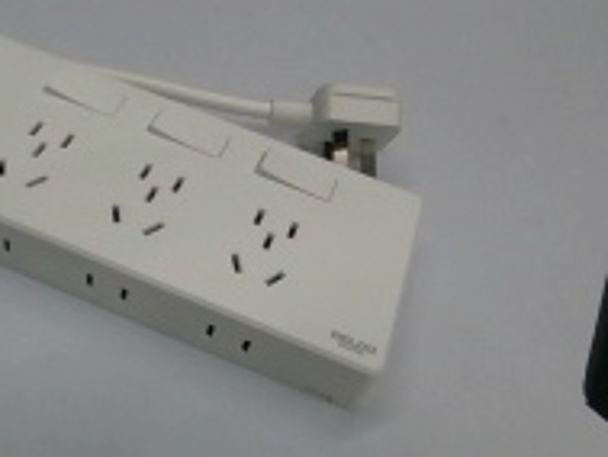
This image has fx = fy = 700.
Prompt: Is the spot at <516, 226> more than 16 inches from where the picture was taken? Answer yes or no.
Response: no

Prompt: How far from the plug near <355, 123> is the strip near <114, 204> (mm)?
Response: 106 millimetres

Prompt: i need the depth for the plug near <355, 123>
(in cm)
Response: 28.9 centimetres

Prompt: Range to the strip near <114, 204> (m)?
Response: 0.234 metres

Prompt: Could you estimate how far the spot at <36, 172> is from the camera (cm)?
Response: 23.4 centimetres

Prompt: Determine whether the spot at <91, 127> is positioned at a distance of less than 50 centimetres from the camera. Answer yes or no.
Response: yes

